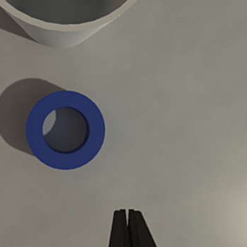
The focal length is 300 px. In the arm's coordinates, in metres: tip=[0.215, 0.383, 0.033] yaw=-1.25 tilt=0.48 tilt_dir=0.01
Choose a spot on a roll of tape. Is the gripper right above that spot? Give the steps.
Roll of tape: at (89, 139)
Going straight down, the gripper lands at: (87, 168)
Error right in the image: about 0.000 m
Error up in the image: about 0.022 m
Image right, in the arm's axes = (cos(yaw), sin(yaw)) = (cos(-1.25), sin(-1.25)) = (0.315, -0.949)
Image up, in the arm's axes = (-sin(yaw), cos(yaw)) = (0.949, 0.315)
Move = error right * image right + error up * image up = 0.000 * (0.315, -0.949) + 0.022 * (0.949, 0.315) = (0.021, 0.007) m
Target = tip + move = (0.215, 0.383) + (0.021, 0.007) = (0.236, 0.390) m
Distance to move = sqrt(0.021^2 + 0.007^2) = 0.022 m
Lined up (within 0.02 m)? 0.022 >= 0.02, so no
